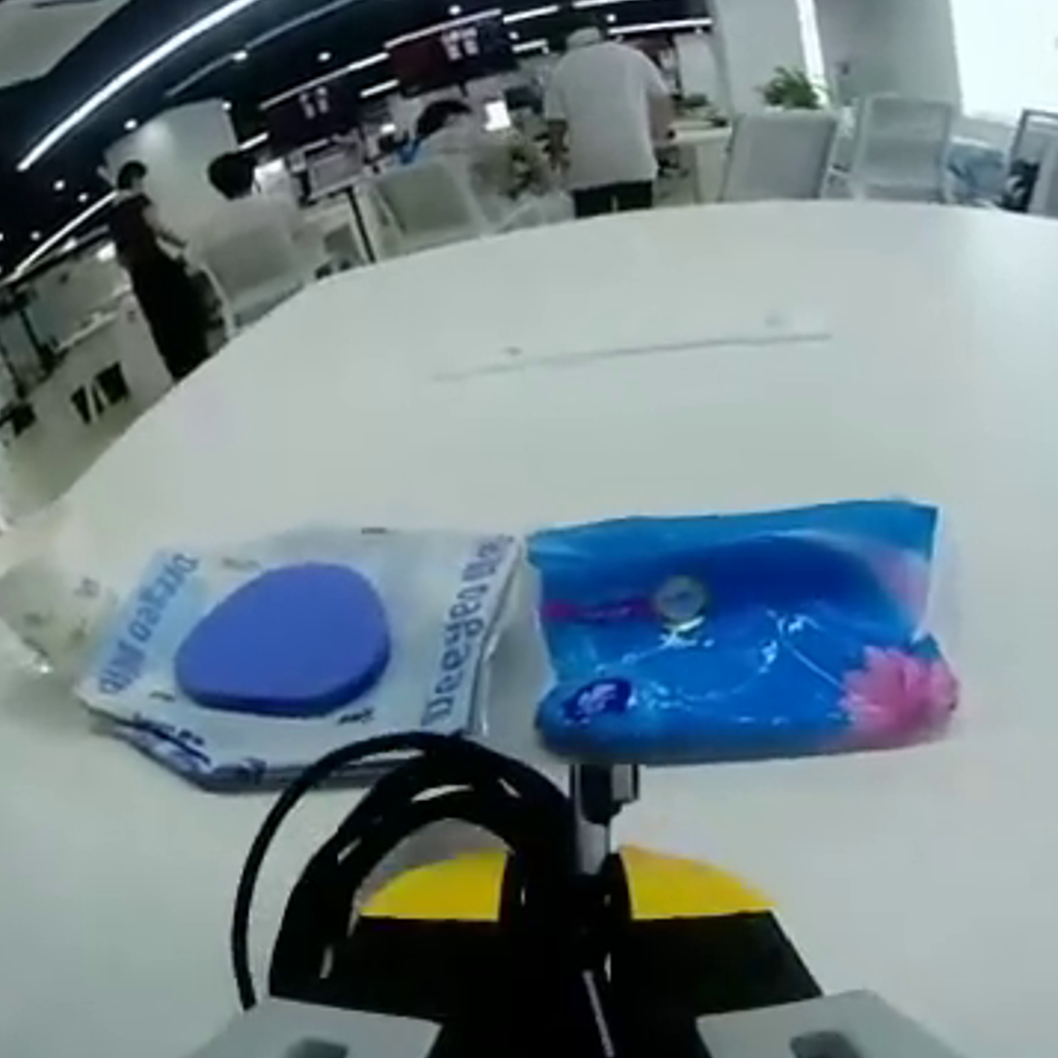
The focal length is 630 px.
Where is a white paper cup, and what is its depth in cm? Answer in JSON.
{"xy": [34, 582], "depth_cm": 22.0}
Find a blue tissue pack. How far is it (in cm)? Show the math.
Pixel: (706, 635)
Edge pixels: (732, 516), (750, 756)
Size in pixels = sqrt((750 - 732)^2 + (756 - 516)^2) = 241 px
True size ≈ 7.4 cm
Depth = focal length * true size / size in pixels = 630 * 7.4 / 241 = 19.3 cm
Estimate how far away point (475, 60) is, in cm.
218.5
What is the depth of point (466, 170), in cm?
197.2
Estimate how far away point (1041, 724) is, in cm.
15.2
